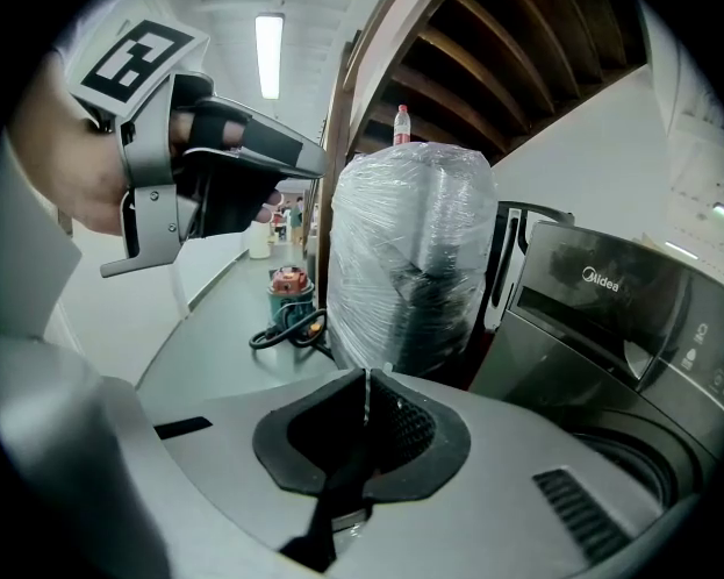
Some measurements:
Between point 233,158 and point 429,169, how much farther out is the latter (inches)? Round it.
13 in.
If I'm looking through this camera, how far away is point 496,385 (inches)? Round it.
9 in.
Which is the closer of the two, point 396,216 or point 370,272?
Point 396,216.
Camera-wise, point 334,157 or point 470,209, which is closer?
Point 470,209.
